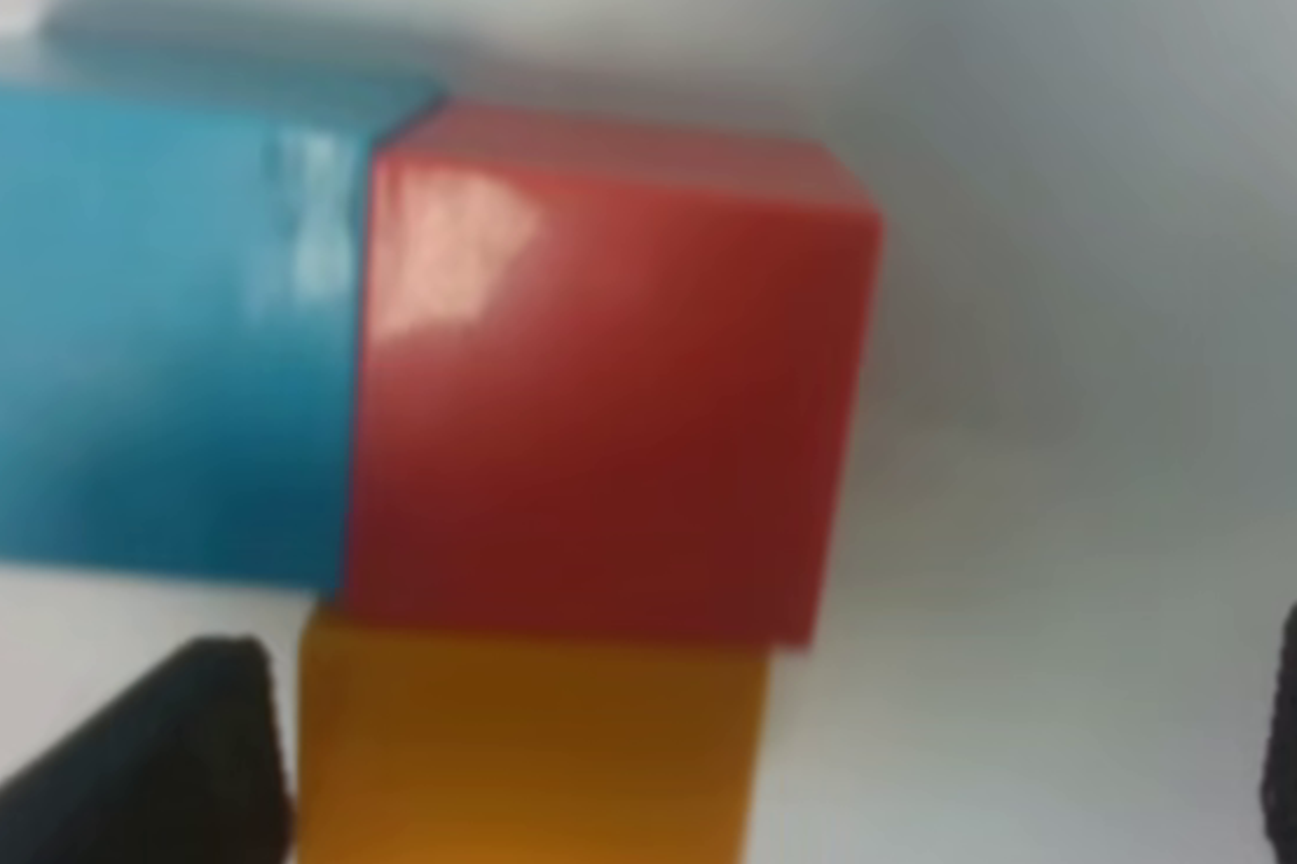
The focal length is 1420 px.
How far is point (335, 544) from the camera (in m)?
0.121
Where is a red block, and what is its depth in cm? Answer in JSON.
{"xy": [605, 375], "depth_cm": 11.8}
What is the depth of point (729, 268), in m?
0.116
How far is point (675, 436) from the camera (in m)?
0.120
